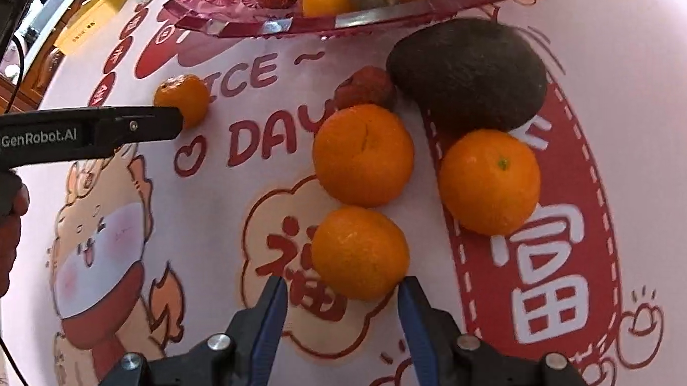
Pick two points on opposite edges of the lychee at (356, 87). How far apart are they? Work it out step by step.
Real size: about 2.9 cm
Edges: (336, 88), (394, 87)
Size in pixels = sqrt((394 - 336)^2 + (88 - 87)^2) = 58 px
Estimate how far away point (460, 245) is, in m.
0.13
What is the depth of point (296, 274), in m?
0.15
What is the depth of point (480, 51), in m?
0.11
